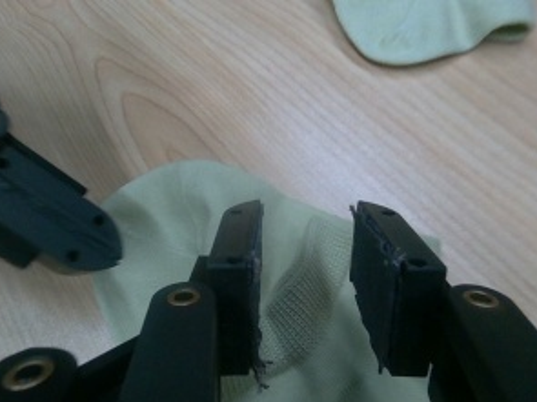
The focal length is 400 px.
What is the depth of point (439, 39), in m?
0.176
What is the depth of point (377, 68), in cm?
17.2
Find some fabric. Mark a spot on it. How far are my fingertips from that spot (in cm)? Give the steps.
Where the fingertips would meet: pixel (300, 241), depth ≈ 11.2 cm
Fabric: pixel (405, 31), depth ≈ 17.9 cm
Forward = object depth - fingertip depth = 17.9 - 11.2 = 6.7 cm
Right of the fingertips ≈ 5.3 cm
Down from the fingertips ≈ -9.1 cm
Total distance = sqrt(forward^2 + right^2 + down^2) = sqrt(6.7^2 + 5.3^2 + (-9.1)^2) = 12.5 cm
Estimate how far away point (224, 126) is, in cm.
16.4
